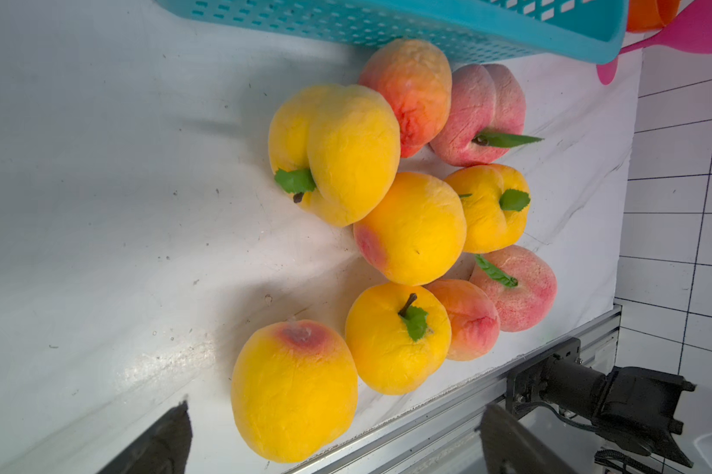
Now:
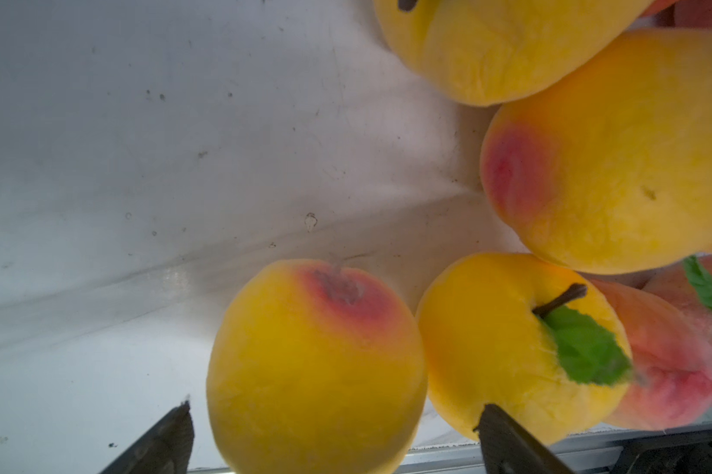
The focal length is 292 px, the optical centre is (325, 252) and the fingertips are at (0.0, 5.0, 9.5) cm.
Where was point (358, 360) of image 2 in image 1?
[314, 365]
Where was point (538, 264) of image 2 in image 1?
[397, 287]
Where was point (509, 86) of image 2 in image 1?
[350, 219]
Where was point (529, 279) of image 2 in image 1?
[393, 297]
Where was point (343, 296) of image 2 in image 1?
[301, 338]
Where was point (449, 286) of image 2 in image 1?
[355, 313]
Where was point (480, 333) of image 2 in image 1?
[375, 333]
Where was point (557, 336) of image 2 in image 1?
[409, 322]
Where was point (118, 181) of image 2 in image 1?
[145, 314]
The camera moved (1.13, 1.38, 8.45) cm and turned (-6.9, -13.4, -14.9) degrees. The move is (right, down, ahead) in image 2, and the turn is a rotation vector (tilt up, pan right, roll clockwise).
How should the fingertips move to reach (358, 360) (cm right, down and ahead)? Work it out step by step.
In image 1: (314, 365)
Lens distortion: small, but non-square pixels can throw off triangulation
Estimated depth ≈ 8.0 cm
Right of the camera ≈ 0.9 cm
Down from the camera ≈ 2.8 cm
From the fingertips = (right, down, depth) − fingertips = (0.9, 2.8, 8.0) − (0.0, 5.0, 9.5) = (0.9, -2.2, -1.5) cm
Would closing now pinch that exact spot? no
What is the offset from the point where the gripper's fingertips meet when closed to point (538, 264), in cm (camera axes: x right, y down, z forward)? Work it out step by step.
In image 1: (397, 287)
Lens distortion: small
Without the rotation = (397, 287) rotated by (6.9, 13.4, 14.9) degrees = (465, 281)
Shift in x = 465 − 538 = -73 px
Pixels from centre = 465 − 325 = 140 px
Depth = (focal length × move right − pixels from centre × move ahead) ÷ shift = (292 × 1.13 − 140 × 8.45) ÷ (-73) = (329.96 − 1183) ÷ (-73) = -853.04 ÷ (-73) = 11.7 cm
Right of the camera = (x − centre x) × depth ÷ focal length = (538 − 325) × 11.7 ÷ 292 = 8.5 cm
Down from the camera = (y − centre y) × depth ÷ focal length = (264 − 252) × 11.7 ÷ 292 = 0.5 cm
From the fingertips = (right, down, depth) − fingertips = (8.5, 0.5, 11.7) − (0.0, 5.0, 9.5) = (8.5, -4.5, 2.2) cm
Would closing now pinch that exact spot? no
